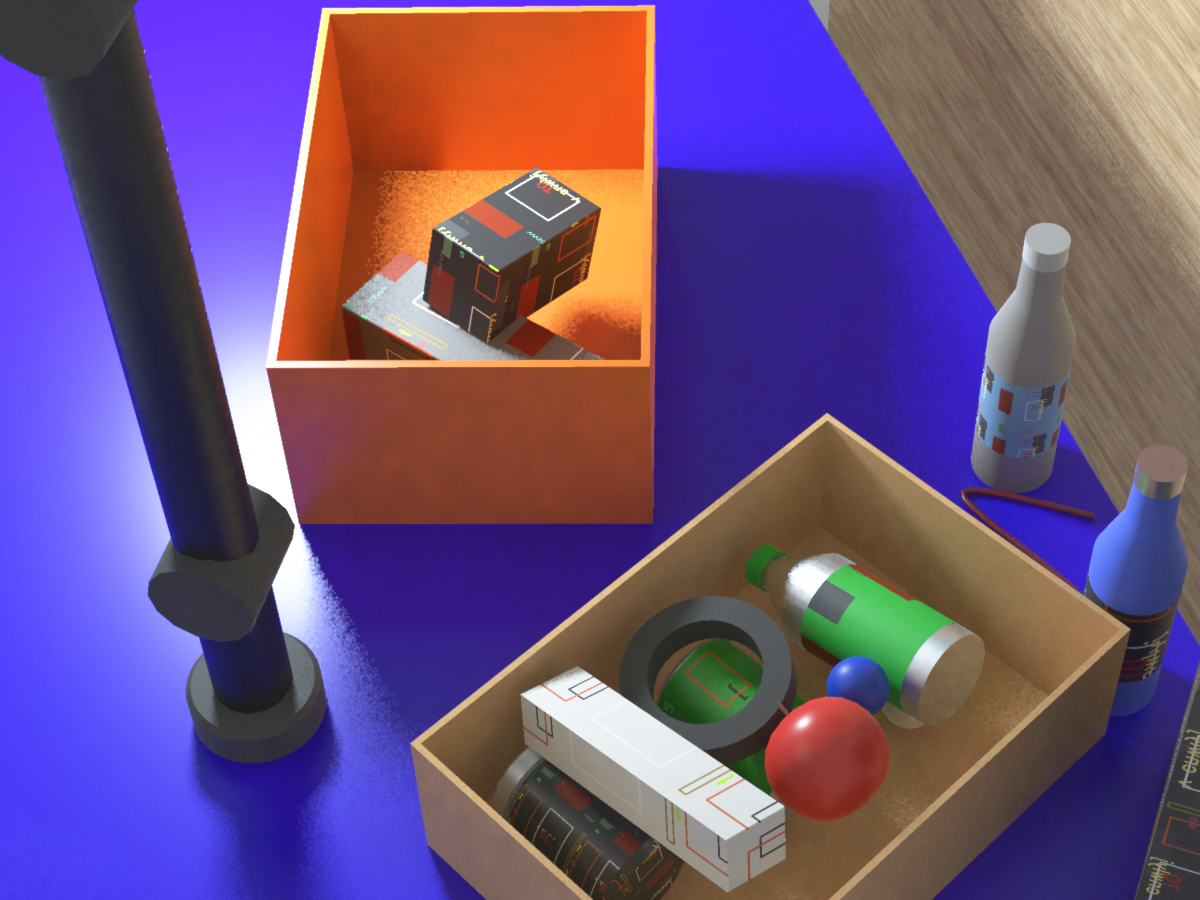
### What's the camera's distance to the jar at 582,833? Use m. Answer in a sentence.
The jar at 582,833 has a depth from the camera of 1.44m.

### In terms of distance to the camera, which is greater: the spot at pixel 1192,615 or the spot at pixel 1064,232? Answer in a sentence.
Seen from the camera, of the spot at pixel 1192,615 and the spot at pixel 1064,232 the further one is the spot at pixel 1192,615.

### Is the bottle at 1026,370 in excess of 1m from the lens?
yep

